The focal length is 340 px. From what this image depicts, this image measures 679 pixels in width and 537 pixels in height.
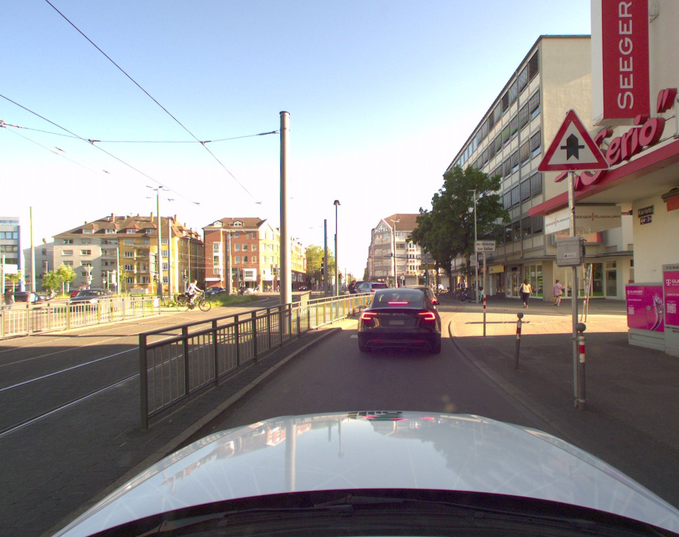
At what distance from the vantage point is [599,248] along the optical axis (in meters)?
23.5

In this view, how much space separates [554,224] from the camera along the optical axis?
8.37 meters

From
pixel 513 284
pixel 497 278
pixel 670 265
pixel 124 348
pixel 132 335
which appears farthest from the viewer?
pixel 497 278

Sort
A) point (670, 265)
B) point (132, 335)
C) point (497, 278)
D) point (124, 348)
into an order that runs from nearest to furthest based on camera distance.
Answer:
point (670, 265), point (124, 348), point (132, 335), point (497, 278)

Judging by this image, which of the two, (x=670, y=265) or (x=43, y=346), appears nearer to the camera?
(x=670, y=265)

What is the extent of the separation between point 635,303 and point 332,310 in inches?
332

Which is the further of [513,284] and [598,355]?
[513,284]

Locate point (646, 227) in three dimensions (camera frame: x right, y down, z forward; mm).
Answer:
(6907, -918, 6980)

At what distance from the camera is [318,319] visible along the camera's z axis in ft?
34.6

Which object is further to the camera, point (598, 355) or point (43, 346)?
point (43, 346)

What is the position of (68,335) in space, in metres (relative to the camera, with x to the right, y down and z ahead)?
(-8.07, 2.03, 10.98)

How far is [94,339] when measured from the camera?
1018cm

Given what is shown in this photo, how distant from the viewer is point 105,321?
13917 mm

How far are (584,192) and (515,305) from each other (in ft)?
51.1

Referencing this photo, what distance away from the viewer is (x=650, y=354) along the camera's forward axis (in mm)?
5935

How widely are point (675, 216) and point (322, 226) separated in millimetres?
21923

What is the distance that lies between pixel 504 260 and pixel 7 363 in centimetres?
3363

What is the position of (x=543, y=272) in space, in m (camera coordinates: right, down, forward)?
(15.45, 0.28, 24.05)

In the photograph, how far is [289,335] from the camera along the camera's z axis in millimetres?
8315

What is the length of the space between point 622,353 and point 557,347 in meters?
1.19

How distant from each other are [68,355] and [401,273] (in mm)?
71127

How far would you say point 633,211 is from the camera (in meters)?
7.32

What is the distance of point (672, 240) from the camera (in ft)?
20.8
